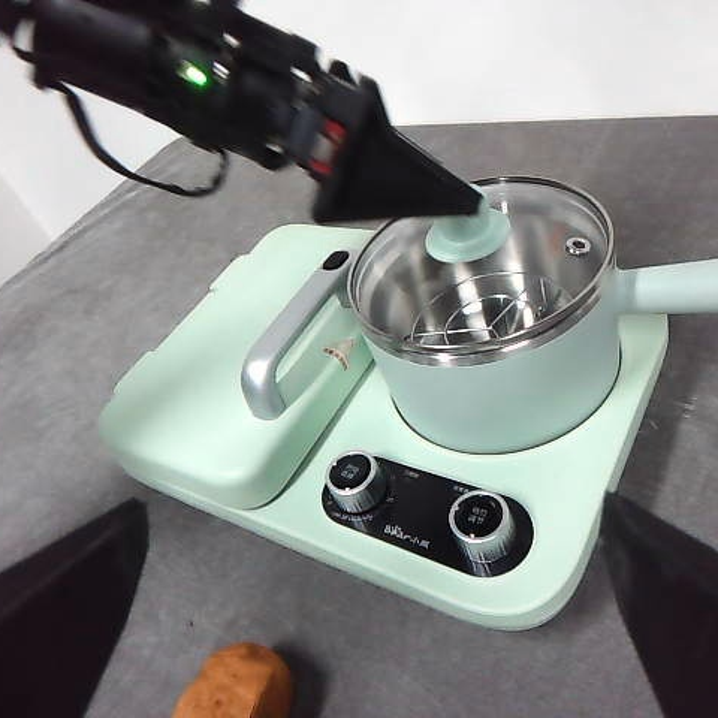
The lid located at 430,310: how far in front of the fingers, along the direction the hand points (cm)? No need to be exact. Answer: 28 cm.
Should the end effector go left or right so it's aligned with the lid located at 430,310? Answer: Easy: right.
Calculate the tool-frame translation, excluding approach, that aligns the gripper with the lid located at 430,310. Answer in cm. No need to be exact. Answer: Move 3 cm to the right and 5 cm down.
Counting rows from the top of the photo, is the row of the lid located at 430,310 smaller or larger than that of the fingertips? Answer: The row number is smaller for the lid located at 430,310.
